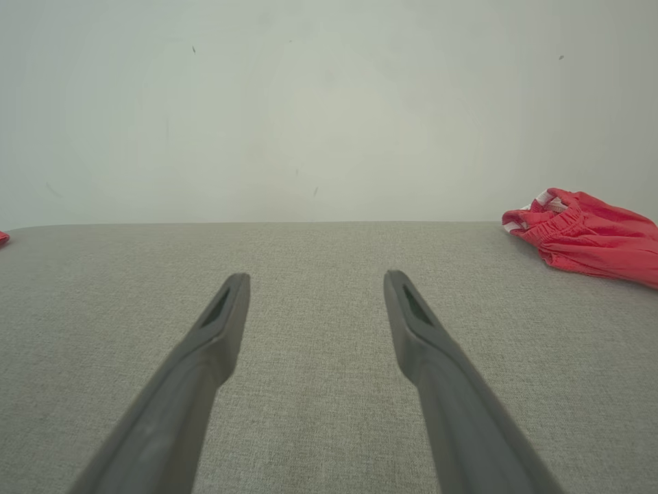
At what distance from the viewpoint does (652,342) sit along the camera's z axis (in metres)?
0.232

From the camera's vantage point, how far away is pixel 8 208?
75.1 cm

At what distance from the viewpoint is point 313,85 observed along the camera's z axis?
22.25 inches

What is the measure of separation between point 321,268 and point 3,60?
30.22 inches

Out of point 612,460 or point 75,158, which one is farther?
point 75,158

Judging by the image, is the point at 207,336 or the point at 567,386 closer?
the point at 207,336

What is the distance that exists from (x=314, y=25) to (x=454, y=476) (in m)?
0.612

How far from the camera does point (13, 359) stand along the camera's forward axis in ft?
0.814

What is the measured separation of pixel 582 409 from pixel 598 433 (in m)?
0.016

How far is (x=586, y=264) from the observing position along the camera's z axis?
1.019ft

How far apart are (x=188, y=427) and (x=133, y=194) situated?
2.444ft

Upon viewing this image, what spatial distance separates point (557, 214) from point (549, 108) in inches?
11.64

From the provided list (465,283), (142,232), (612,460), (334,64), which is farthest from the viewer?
(334,64)

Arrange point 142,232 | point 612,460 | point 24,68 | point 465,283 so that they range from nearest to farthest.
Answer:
point 612,460, point 465,283, point 142,232, point 24,68

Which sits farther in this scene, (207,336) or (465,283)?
(465,283)

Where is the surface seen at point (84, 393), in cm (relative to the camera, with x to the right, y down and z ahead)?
(-17.1, 10.2, 21.9)

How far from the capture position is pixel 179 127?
0.622 meters

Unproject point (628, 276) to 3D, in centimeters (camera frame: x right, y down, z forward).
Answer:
(27.2, 2.6, 29.1)

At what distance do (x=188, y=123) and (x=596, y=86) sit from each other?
67.5 cm

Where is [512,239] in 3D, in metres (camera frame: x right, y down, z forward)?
(0.216, -0.009, 0.392)

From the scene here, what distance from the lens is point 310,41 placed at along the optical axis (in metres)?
0.541

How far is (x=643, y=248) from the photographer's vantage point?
294mm

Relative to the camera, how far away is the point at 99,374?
232 millimetres
